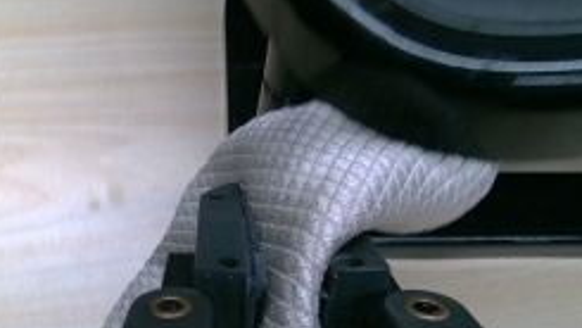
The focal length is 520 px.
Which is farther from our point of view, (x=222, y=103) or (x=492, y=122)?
(x=222, y=103)

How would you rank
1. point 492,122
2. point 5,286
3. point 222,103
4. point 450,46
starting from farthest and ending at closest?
point 222,103 → point 5,286 → point 492,122 → point 450,46

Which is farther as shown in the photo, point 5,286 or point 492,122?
point 5,286

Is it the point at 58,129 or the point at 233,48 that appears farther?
the point at 233,48

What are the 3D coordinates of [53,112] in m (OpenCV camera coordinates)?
(-0.094, -0.021, 0.195)

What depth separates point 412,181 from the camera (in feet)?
0.312

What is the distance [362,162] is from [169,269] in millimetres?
38

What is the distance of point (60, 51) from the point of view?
21.2 cm

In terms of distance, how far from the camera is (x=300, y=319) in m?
0.081

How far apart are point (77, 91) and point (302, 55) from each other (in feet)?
0.471

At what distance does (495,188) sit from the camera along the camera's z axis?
0.205 metres

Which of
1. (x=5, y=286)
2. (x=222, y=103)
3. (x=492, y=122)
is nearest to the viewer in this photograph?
(x=492, y=122)

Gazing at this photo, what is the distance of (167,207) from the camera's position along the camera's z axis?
0.182m

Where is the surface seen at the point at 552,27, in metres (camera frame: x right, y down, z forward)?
(0.046, -0.024, 0.100)

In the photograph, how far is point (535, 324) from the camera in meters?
0.182

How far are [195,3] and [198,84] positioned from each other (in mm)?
48

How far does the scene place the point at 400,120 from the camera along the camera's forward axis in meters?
0.091

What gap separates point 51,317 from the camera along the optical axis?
154mm

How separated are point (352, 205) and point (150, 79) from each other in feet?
0.477

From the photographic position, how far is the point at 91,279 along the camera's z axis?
0.163 metres

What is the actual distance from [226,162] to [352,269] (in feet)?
0.113

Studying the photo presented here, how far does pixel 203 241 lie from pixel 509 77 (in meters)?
0.059

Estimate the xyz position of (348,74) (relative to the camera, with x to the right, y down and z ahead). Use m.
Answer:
(0.009, -0.014, 0.088)
